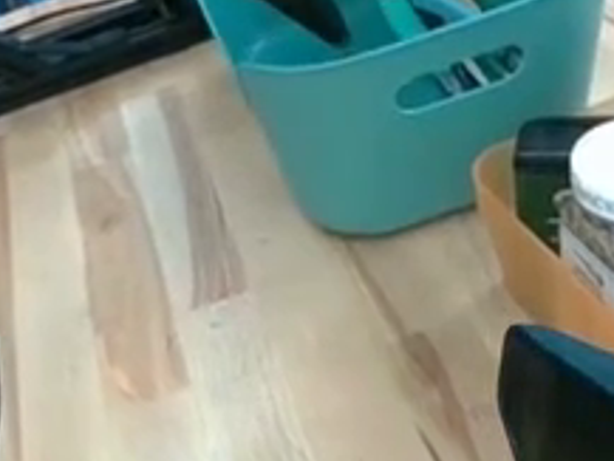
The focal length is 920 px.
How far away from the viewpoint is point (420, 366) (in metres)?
0.422

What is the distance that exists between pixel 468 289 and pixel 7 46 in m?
0.402

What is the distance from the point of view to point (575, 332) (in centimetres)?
37.9

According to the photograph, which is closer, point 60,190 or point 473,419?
point 473,419

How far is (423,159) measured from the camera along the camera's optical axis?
45.2 cm

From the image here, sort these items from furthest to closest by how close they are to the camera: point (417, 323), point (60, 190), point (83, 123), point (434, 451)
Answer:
1. point (83, 123)
2. point (60, 190)
3. point (417, 323)
4. point (434, 451)

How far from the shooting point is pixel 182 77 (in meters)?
0.667

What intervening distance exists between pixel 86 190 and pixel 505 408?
1.638 ft

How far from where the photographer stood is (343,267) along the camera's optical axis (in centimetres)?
48.0

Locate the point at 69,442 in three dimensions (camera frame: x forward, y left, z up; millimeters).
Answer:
(426, 113, -100)

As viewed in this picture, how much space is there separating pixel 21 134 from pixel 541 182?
1.338ft

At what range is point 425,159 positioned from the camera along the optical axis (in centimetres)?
45.2

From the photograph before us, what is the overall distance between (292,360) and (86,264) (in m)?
0.154

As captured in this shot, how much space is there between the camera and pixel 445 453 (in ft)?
1.263

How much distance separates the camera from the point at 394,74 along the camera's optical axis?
0.408 meters

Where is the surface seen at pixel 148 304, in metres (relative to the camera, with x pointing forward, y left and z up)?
(0.488, 0.086, -0.039)

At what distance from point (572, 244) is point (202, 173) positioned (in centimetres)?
26.9

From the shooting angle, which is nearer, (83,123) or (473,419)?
(473,419)

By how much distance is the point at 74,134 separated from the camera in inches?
25.13

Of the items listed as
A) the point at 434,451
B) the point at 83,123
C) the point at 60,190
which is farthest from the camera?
the point at 83,123

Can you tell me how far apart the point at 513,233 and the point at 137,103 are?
342mm

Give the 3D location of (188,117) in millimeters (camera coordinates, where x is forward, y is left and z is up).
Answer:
(624, 82, 77)
